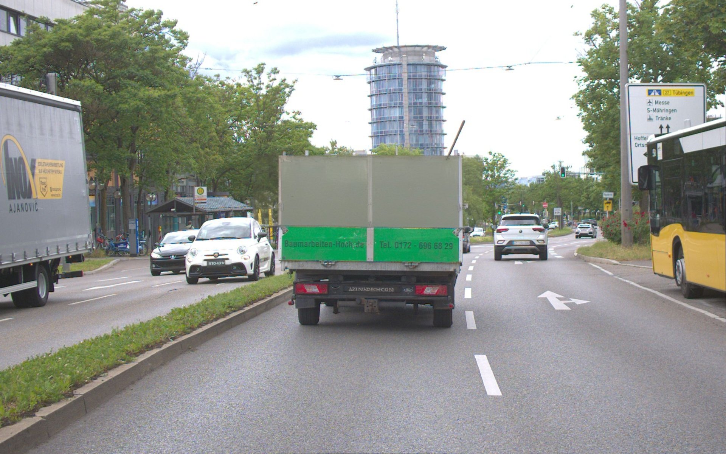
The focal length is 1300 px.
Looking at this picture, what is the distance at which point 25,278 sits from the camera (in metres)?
23.0

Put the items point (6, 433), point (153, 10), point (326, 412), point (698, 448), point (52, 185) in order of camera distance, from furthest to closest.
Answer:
point (153, 10), point (52, 185), point (326, 412), point (698, 448), point (6, 433)

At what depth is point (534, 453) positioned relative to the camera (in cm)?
816

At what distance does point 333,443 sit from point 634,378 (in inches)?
174

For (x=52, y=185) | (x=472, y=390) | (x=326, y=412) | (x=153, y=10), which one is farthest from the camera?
(x=153, y=10)

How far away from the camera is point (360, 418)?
949 centimetres

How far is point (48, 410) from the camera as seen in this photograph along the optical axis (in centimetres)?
861

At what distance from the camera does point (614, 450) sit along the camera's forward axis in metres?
8.39

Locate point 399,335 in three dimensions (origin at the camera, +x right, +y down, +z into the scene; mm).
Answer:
(468, 1366, 15764)

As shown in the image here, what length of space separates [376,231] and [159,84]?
1985 inches

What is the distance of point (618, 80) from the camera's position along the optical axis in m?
45.0

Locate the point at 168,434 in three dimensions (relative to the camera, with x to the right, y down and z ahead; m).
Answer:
(-1.30, 1.43, 8.78)

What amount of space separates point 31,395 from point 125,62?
55.2 meters

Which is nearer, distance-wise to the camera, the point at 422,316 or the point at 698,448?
the point at 698,448

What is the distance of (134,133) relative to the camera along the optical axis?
64.7 meters

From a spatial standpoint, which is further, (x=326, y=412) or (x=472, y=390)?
(x=472, y=390)

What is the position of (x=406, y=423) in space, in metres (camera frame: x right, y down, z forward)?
(0.33, 1.43, 9.28)

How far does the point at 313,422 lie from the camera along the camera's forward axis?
9408mm

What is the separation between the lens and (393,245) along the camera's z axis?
1478 centimetres

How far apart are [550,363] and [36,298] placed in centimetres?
1280

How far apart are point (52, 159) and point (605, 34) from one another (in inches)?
1100

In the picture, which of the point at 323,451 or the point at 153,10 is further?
the point at 153,10

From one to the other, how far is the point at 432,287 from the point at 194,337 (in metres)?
4.04
